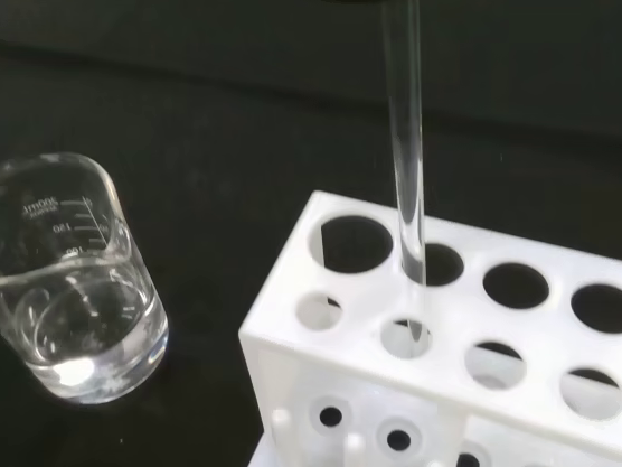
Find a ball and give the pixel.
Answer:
Can't see any ball.
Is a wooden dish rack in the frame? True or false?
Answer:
False.
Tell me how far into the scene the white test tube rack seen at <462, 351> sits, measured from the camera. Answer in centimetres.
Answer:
22.0 cm.
